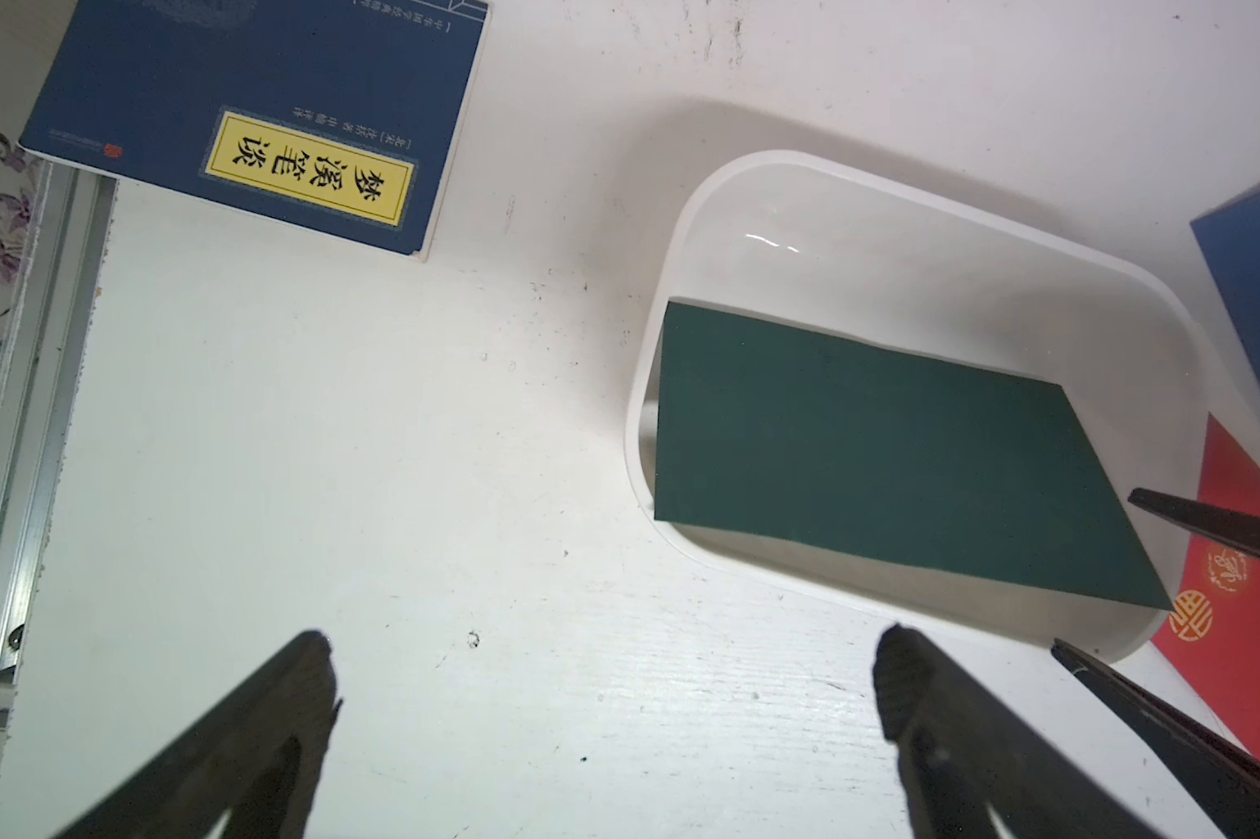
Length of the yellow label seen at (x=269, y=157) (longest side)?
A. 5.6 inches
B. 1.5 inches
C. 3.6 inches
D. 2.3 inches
C. 3.6 inches

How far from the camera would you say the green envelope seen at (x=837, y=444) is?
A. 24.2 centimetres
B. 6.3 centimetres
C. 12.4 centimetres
A. 24.2 centimetres

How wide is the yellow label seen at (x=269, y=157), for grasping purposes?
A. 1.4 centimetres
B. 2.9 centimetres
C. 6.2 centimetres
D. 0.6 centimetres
B. 2.9 centimetres

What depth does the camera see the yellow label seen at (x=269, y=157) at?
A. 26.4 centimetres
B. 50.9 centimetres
A. 26.4 centimetres

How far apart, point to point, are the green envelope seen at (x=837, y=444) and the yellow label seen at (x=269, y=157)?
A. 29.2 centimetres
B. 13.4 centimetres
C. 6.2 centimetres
A. 29.2 centimetres

